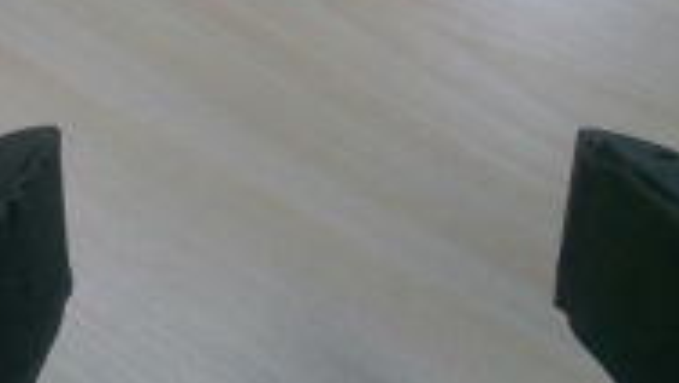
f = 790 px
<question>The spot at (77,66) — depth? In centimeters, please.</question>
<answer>17.3 centimeters</answer>
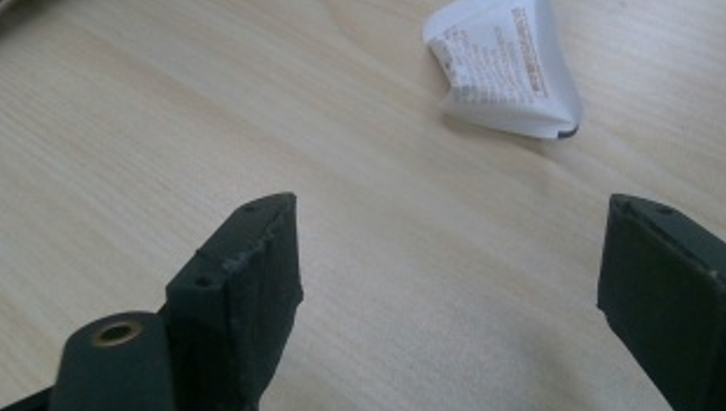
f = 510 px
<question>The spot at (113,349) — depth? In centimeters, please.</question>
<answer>6.3 centimeters</answer>
